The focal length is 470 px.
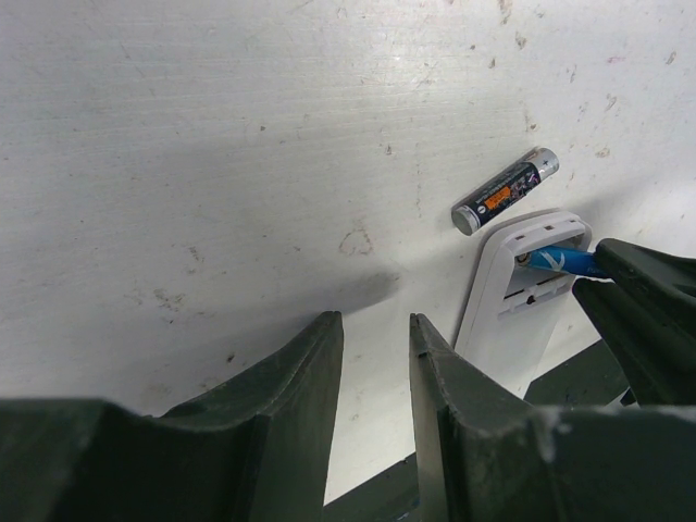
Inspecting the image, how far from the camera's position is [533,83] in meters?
0.14

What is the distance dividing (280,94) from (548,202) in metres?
0.13

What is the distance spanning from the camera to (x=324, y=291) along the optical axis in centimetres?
14.3

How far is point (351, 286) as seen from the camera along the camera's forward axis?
148mm

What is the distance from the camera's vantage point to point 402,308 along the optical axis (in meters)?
0.17

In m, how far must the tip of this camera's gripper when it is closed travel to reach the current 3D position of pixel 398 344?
0.04

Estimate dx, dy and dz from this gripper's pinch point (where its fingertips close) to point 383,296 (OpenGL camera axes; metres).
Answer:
(0.004, 0.007, -0.011)

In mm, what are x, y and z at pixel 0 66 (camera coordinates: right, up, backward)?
(-54, 30, -78)

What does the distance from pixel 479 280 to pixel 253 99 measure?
11.1cm

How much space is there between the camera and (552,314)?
206 mm

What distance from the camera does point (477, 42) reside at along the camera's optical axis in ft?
0.41

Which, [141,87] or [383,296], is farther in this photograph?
[383,296]

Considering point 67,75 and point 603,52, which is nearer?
point 67,75

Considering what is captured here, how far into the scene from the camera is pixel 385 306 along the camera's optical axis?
0.536 ft

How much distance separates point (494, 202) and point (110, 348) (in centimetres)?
11.7

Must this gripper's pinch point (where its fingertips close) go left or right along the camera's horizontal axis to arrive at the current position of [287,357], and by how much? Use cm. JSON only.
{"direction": "left", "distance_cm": 2.1}

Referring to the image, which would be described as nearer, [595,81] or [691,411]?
[691,411]

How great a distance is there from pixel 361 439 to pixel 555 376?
0.17 meters

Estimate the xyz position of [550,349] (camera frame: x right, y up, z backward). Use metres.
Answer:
(0.124, -0.054, -0.277)

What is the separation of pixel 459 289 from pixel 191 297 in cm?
10.4

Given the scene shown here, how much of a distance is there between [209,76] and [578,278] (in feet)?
0.52

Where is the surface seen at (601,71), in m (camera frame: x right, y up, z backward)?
(0.090, 0.067, -0.159)

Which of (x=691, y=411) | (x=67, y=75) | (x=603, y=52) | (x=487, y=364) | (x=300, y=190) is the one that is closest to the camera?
(x=691, y=411)

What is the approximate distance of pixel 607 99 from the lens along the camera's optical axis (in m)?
0.17

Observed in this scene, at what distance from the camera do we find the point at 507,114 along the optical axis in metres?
0.14

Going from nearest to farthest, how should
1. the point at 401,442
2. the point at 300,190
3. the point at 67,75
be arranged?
the point at 67,75 < the point at 300,190 < the point at 401,442

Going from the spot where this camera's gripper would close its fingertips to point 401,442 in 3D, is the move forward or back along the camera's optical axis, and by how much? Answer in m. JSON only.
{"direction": "forward", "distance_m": 0.080}
